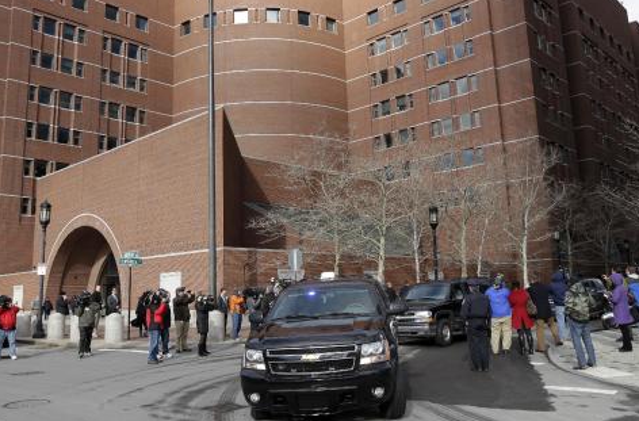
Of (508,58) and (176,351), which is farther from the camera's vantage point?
(508,58)

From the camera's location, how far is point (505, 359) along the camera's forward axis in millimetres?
14092

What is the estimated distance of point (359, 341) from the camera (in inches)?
291

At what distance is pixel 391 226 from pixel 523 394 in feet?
98.9

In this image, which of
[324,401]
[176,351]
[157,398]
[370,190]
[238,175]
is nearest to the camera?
[324,401]

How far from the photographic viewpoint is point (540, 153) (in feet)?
144

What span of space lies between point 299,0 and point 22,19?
23.6 meters

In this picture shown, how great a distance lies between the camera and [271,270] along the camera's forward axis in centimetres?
3454

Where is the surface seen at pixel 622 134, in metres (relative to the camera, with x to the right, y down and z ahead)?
(29.51, -7.44, 61.71)

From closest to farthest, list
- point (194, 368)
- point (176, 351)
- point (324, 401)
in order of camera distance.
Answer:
point (324, 401)
point (194, 368)
point (176, 351)

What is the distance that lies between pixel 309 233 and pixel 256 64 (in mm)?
23049

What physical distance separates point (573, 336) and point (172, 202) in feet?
84.0

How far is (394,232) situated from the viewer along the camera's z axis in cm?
4040

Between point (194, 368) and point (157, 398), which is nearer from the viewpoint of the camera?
point (157, 398)

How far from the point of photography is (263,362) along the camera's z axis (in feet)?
24.8

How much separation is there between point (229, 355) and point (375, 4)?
4629cm

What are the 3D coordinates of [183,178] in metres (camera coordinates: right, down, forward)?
(-7.36, -1.76, 33.55)

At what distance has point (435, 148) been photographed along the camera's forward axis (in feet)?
156

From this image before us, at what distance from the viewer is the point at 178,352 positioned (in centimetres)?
1837

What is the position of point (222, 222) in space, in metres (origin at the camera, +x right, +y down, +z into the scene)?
(-4.95, 0.61, 31.88)

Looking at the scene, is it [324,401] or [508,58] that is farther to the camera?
[508,58]

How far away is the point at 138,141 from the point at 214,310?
1853cm

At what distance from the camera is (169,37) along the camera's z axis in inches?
2365
